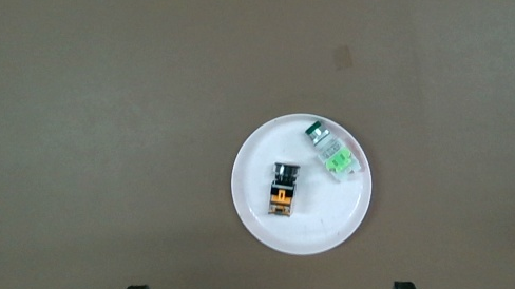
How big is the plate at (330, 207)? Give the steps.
Real size ≈ 18.6 cm
Opposite edges: (301, 114), (301, 254)
Apparent size = 254 - 114 = 140 px
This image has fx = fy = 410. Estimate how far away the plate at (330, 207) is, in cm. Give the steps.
Depth = focal length × real size / apparent size = 410 × 18.6 / 140 = 54.5 cm
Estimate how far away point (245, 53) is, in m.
0.561
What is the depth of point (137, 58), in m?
0.576
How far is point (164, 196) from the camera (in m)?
0.572
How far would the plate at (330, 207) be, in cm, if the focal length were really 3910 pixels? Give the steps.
Depth = focal length × real size / apparent size = 3910 × 18.6 / 140 = 519.5 cm
